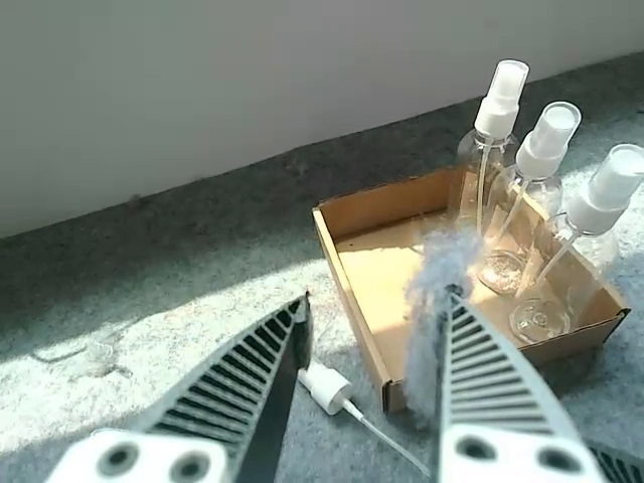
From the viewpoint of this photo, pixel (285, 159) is 46 cm away.
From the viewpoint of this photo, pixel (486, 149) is 29 cm away.
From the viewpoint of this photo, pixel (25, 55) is 33 cm away.
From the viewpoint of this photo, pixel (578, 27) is 47 cm away.
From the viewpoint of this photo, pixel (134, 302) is 36 cm away.
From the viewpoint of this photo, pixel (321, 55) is 40 cm away.
